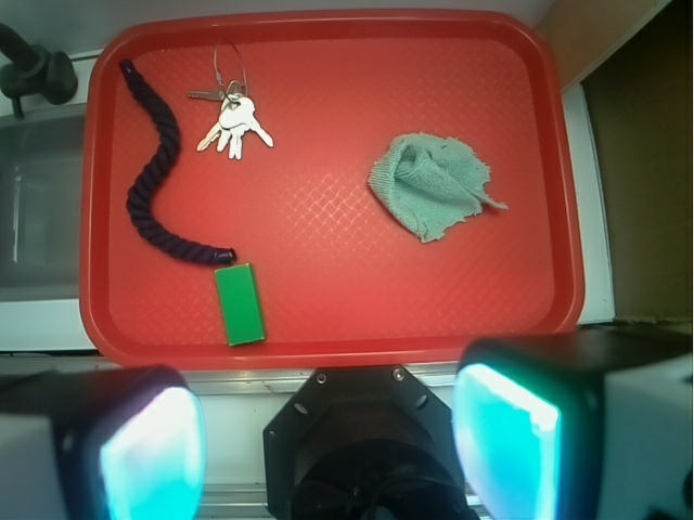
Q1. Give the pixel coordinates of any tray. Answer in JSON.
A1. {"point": [326, 345]}

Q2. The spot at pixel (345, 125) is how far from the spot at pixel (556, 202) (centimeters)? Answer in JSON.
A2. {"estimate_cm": 19.9}

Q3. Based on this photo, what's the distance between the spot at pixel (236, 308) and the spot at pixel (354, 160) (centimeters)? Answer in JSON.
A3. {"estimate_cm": 16.0}

